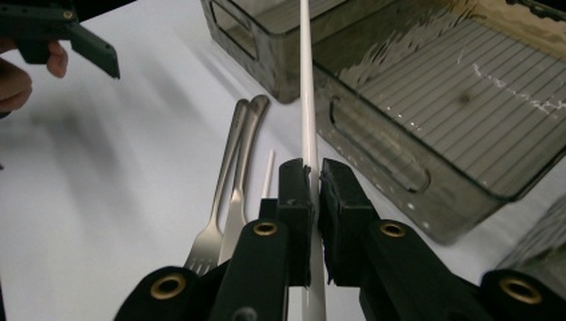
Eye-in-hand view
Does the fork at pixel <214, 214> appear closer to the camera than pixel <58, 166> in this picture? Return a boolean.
True

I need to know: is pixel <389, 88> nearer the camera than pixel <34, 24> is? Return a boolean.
False

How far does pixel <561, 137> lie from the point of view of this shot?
~23.4 cm

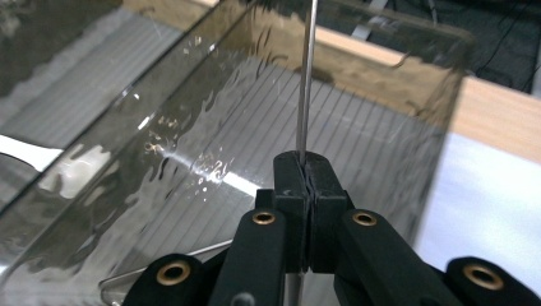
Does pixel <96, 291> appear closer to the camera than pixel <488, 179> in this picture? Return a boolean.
True

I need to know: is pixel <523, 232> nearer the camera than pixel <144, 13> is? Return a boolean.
True

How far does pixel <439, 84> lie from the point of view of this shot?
~21.9 cm

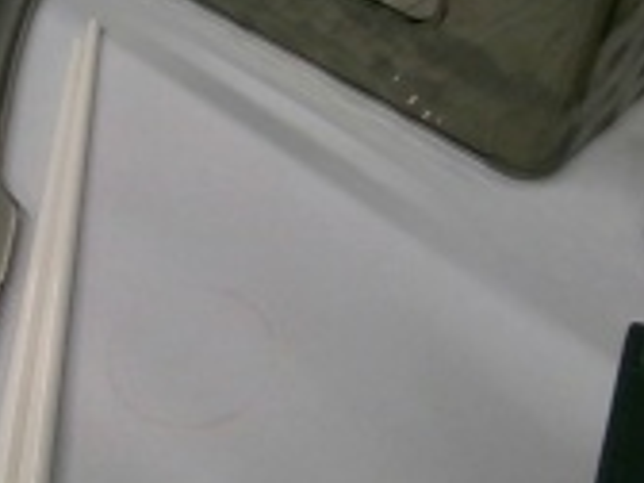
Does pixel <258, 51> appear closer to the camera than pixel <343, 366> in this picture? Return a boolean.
False

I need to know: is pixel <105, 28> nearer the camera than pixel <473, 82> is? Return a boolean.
False

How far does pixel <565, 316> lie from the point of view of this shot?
~20.1 cm

